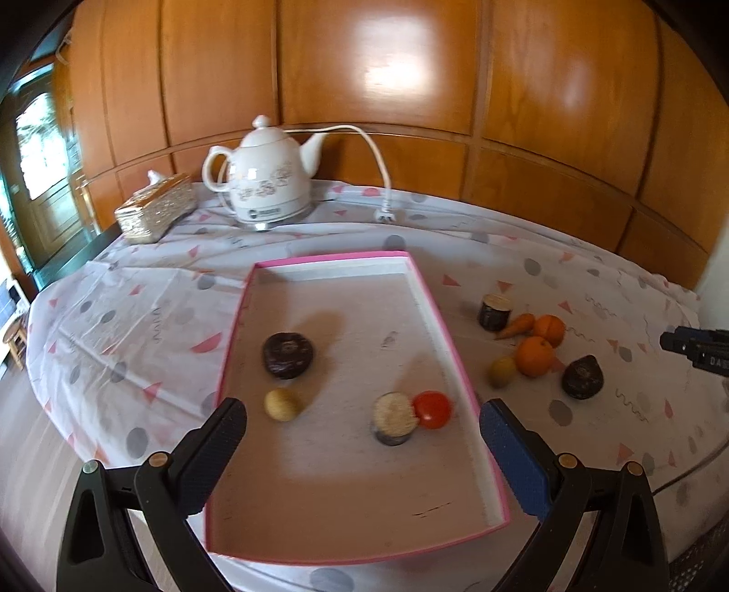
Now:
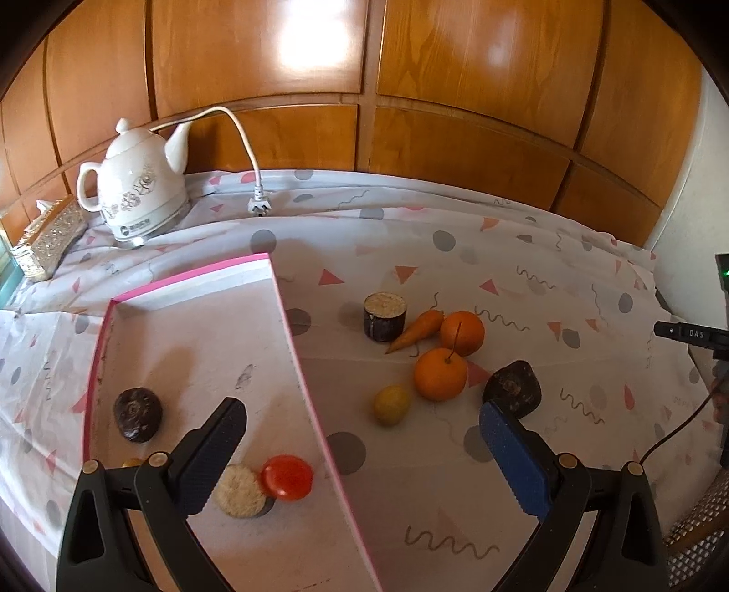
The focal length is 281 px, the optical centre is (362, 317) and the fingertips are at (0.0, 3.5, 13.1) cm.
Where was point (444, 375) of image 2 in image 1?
[539, 356]
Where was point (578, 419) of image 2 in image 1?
[628, 414]
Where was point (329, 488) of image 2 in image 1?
[458, 425]
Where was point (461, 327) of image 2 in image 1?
[550, 325]
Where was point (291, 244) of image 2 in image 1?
[416, 251]
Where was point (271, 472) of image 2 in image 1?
[422, 401]
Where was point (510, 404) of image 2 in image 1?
[582, 383]
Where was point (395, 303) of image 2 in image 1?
[504, 302]
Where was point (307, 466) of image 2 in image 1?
[449, 402]
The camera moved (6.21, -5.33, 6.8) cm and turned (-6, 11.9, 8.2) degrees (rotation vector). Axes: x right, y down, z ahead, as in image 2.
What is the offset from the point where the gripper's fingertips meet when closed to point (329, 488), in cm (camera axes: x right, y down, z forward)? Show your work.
In image 1: (458, 425)
Lens distortion: too large to triangulate
Estimated depth ≈ 15.3 cm
Right of the camera ≈ -2.1 cm
Down from the camera ≈ 10.8 cm
Offset = (right, down, depth) − fingertips = (-2.1, 10.8, 15.3) − (0.0, 3.5, 13.1) = (-2.1, 7.3, 2.2) cm
If I closed now, would that point be between the fingertips? no
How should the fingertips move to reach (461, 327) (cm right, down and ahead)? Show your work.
In image 1: (550, 325)
Lens distortion: too large to triangulate
Estimated depth ≈ 22.1 cm
Right of the camera ≈ 8.2 cm
Down from the camera ≈ 0.8 cm
Offset = (right, down, depth) − fingertips = (8.2, 0.8, 22.1) − (0.0, 3.5, 13.1) = (8.2, -2.7, 9.0) cm
If I closed now, would that point be between the fingertips? no
